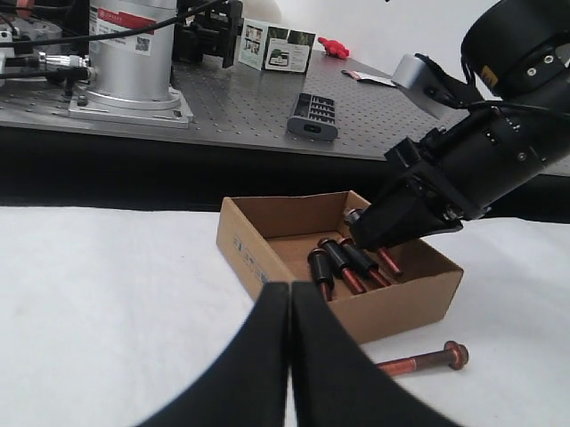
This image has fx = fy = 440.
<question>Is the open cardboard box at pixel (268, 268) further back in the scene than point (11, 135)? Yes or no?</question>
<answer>no</answer>
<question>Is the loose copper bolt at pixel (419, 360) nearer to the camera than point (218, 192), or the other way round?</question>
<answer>the loose copper bolt at pixel (419, 360)</answer>
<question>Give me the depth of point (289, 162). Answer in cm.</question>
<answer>51.5 centimeters</answer>
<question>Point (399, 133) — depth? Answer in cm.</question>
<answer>69.5 centimeters</answer>
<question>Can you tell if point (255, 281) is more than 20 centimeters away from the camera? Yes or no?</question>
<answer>yes</answer>
